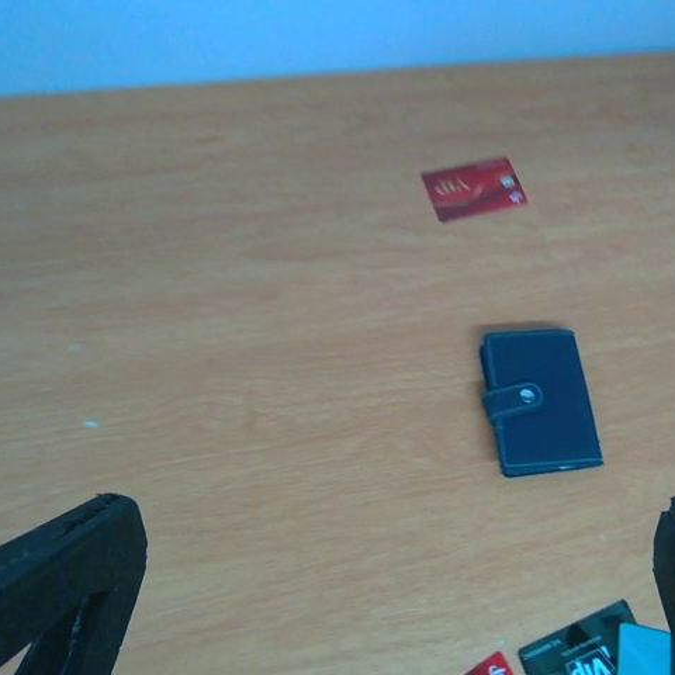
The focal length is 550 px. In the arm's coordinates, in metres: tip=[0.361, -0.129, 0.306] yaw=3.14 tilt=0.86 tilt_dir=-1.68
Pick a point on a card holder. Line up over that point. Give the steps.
Card holder: pixel (536, 401)
Spot straight below the gripper: (347, 556)
Offset right in the picture: about 0.132 m
Offset up in the picture: about 0.106 m
Picture right, in the arm's axes = (cos(yaw), sin(yaw)) = (cos(3.14), sin(3.14)) = (-1.000, 0.002)
Picture up, in the arm's axes = (-sin(yaw), cos(yaw)) = (-0.002, -1.000)
Move = offset right * picture right + offset up * picture up = 0.132 * (-1.000, 0.002) + 0.106 * (-0.002, -1.000) = (-0.132, -0.106) m
Target = tip + move = (0.361, -0.129) + (-0.132, -0.106) = (0.229, -0.235) m
Distance to move = sqrt((-0.132)^2 + (-0.106)^2) = 0.169 m
Already lined up (within 0.02 m)? 0.169 >= 0.02, so no
